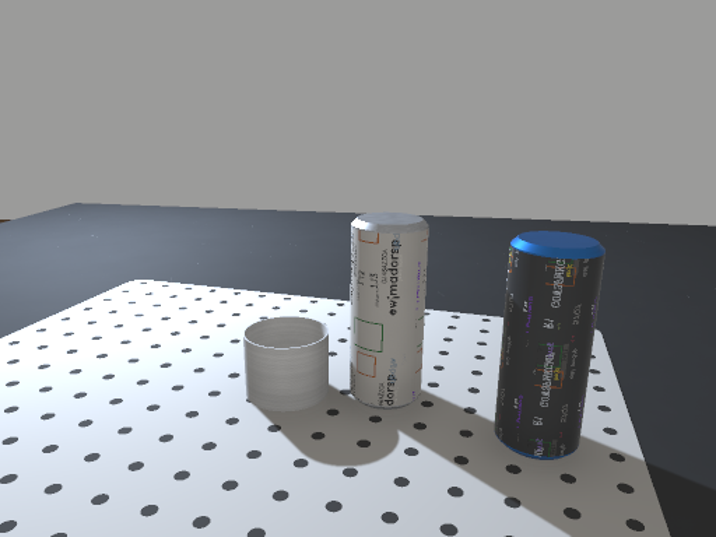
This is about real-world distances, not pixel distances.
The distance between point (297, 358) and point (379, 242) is 9.9 centimetres.
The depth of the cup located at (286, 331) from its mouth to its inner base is 4.4 centimetres.
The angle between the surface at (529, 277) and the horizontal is 90 degrees.
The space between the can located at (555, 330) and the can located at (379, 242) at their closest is 5.9 centimetres.
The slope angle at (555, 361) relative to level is 90 degrees.
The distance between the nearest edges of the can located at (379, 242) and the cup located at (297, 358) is 1.6 centimetres.
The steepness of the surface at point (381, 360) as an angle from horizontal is 90 degrees.
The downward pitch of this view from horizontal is 16 degrees.
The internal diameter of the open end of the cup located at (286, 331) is 6.0 centimetres.
